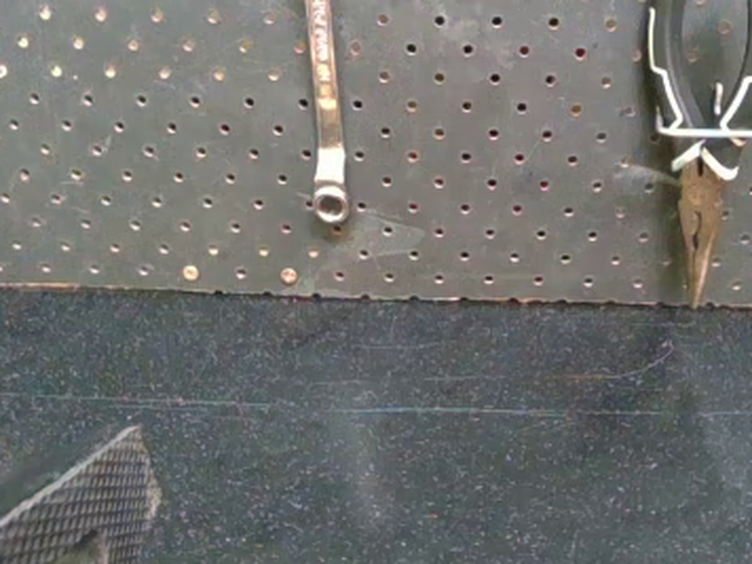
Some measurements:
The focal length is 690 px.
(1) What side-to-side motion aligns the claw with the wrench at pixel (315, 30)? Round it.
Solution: 0.08 m left.
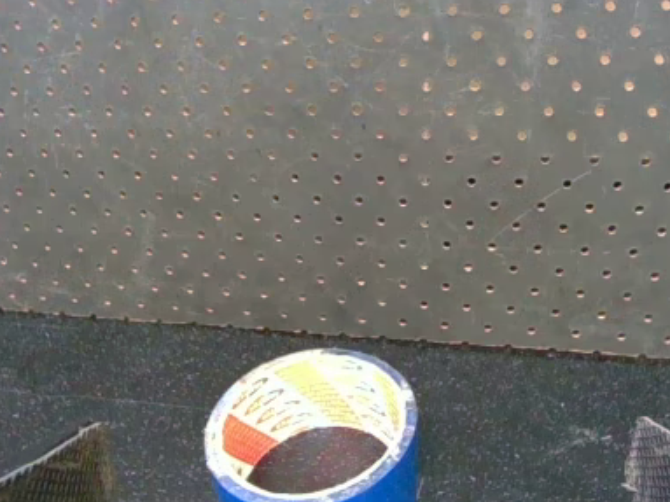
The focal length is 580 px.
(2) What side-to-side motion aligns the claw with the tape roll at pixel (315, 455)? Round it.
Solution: 0.03 m left.
